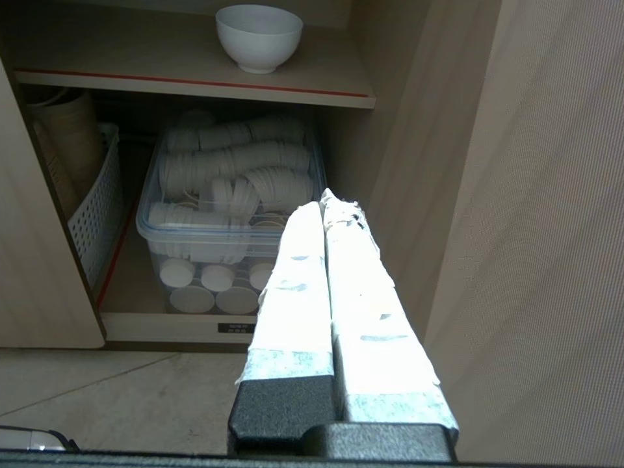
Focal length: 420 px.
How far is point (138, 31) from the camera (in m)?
0.641
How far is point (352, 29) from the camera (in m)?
0.697
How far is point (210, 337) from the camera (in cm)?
76.1
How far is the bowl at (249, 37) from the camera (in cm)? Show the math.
Real size ≈ 10.4 cm
Edge pixels: (217, 32), (297, 46)
Size in the image = sqrt((297 - 217)^2 + (46 - 32)^2) = 81 px
Distance = focal length * real size / size in the image = 420 * 10.4 / 81 = 53.9 cm
